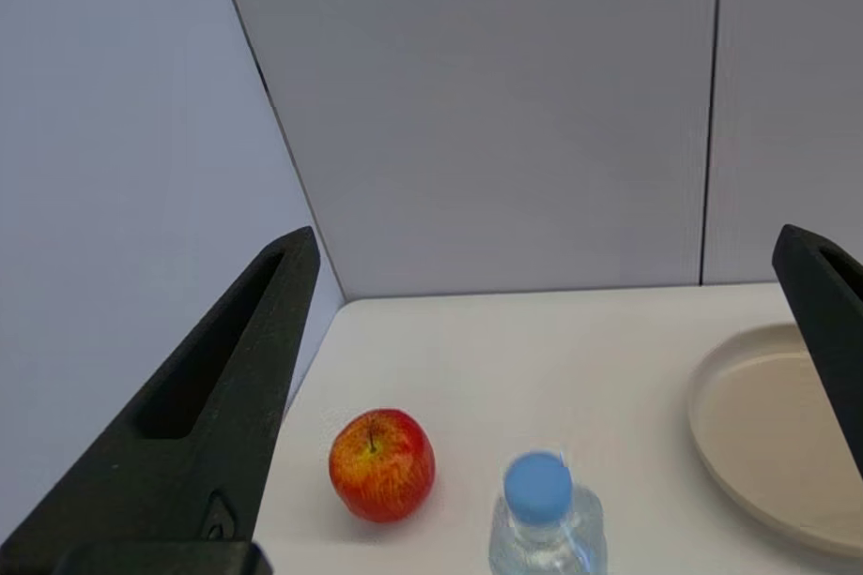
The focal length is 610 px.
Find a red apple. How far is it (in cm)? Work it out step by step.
Position in the image: (380, 458)
Endpoints: (351, 422), (414, 508)
Apparent size = √((414 - 351)² + (508 - 422)²) = 107 px
Physical size ≈ 8.1 cm
Distance = focal length × physical size / apparent size = 610 × 8.1 / 107 = 46.2 cm
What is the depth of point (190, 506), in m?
0.07
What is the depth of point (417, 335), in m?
0.65
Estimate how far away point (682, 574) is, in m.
0.41
